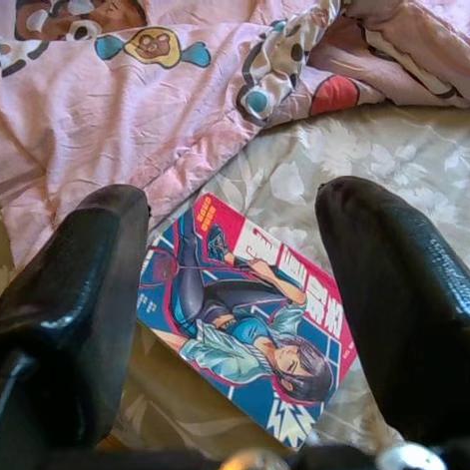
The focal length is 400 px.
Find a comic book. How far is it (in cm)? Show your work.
Position in the image: (244, 308)
Edge pixels: (159, 237), (337, 385)
Size in pixels = √((337 − 159)² + (385 − 237)²) = 231 px
Real size ≈ 20.0 cm
Depth = focal length × real size ÷ size in pixels = 400 × 20.0 ÷ 231 = 34.6 cm
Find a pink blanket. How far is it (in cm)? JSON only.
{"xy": [49, 100], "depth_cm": 41.1}
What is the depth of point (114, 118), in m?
0.415
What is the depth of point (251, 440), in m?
0.310
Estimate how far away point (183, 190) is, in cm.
40.4
